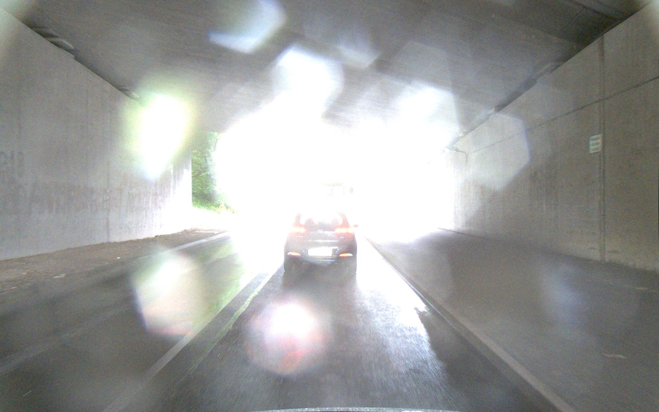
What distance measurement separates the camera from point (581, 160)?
14.6 meters

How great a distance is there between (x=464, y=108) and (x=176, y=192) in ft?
45.5

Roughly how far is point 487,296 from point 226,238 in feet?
56.9

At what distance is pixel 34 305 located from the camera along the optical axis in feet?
27.7

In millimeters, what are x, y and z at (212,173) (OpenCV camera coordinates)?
(-7918, -1794, 35858)

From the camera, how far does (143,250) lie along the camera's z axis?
1657 cm

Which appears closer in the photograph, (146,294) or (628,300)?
(628,300)

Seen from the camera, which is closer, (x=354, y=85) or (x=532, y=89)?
(x=532, y=89)

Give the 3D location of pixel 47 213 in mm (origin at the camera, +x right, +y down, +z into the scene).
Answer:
(-7506, 264, 14460)

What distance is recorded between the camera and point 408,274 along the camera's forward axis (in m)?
11.9

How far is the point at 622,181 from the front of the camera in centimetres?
1261

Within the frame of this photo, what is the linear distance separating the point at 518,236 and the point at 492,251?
11.2 ft

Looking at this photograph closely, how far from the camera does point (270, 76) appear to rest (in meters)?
18.9

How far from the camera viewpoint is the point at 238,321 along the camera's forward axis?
740 cm

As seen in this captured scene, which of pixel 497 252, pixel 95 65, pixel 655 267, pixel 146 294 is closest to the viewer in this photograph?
pixel 146 294

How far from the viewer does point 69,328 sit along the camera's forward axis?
6801mm

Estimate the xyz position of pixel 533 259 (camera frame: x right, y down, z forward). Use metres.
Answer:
(5.02, 1.37, 13.99)

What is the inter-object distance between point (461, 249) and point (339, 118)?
398 inches

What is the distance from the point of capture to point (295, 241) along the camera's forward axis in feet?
40.0

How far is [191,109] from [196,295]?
52.2ft

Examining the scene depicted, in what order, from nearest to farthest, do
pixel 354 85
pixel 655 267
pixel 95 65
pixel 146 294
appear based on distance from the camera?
pixel 146 294 < pixel 655 267 < pixel 95 65 < pixel 354 85

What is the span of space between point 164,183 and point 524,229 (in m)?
15.3

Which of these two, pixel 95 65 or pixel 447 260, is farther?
pixel 95 65
